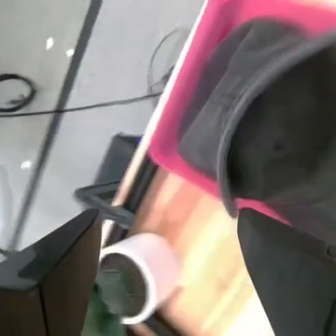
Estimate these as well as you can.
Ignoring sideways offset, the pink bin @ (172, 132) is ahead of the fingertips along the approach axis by 23.7 cm.
